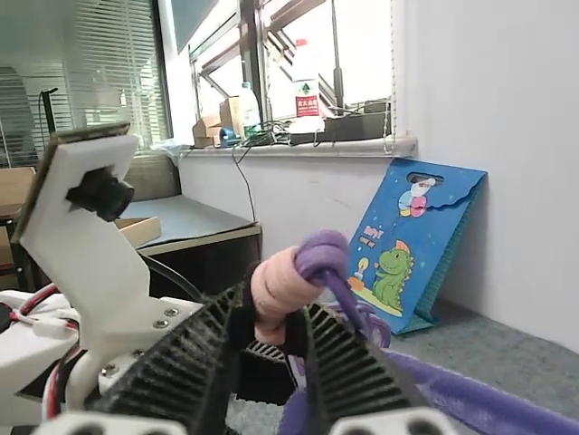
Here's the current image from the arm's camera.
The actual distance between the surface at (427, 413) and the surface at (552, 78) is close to 53.8 centimeters.
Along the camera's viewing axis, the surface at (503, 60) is 54.2 centimeters out.
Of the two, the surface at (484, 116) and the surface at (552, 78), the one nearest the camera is the surface at (552, 78).
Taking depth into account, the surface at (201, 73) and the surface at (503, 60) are 223.7 centimeters apart.
